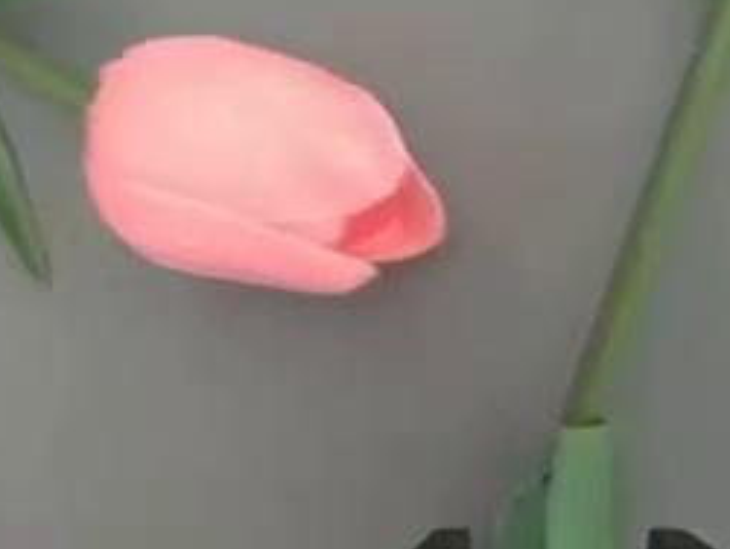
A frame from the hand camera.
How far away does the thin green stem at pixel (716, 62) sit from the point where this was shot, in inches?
4.9 in

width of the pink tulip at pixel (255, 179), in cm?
3.0 cm

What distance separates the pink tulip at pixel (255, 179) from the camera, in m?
0.120 m

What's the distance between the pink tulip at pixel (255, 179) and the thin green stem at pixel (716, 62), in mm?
63 mm

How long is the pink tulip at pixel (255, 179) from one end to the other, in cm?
4.7 cm

